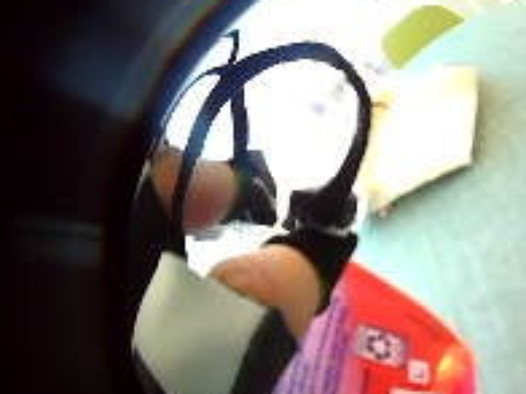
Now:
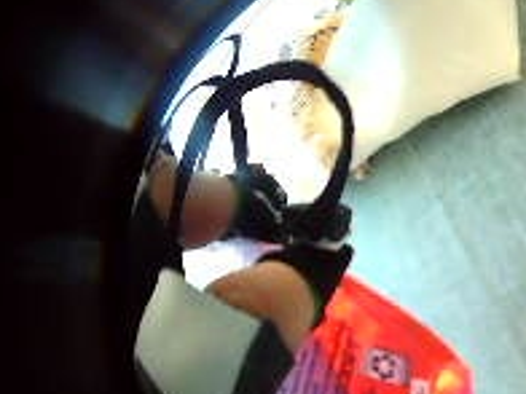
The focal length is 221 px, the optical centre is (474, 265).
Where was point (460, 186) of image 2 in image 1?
[439, 223]
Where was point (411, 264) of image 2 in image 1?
[404, 275]
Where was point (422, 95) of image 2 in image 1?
[422, 167]
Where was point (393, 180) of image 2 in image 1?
[403, 220]
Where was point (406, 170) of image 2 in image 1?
[412, 213]
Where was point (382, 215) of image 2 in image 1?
[392, 243]
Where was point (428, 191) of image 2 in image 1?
[422, 227]
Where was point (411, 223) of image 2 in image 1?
[409, 248]
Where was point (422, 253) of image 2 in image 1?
[412, 267]
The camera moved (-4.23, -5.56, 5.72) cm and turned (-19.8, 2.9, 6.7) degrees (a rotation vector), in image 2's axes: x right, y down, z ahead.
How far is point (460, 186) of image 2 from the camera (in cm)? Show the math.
In image 1: (439, 223)
Lens distortion: small
Without the rotation = (439, 223) rotated by (19.8, -2.9, -6.7) degrees = (411, 140)
Disparity in x = 411 - 460 = -49 px
Pixels from centre = 411 - 474 = -63 px
Depth = (focal length · move right - pixels from centre · move ahead) / disparity = (221 · (-4.23) - (-63) · 5.72) / (-49) = (-934.83 - (-360.36)) / (-49) = -574.47 / (-49) = 11.7 cm
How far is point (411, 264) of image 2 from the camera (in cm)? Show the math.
In image 1: (404, 275)
Lens distortion: small
Without the rotation = (404, 275) rotated by (19.8, -2.9, -6.7) degrees = (385, 206)
Disparity in y = 206 - 264 = -58 px
Pixels from centre = 206 - 265 = -59 px
Depth = (focal length · move down - pixels from centre · move ahead) / disparity = (221 · (-5.56) - (-59) · 5.72) / (-58) = (-1228.76 - (-337.48)) / (-58) = -891.28 / (-58) = 15.4 cm
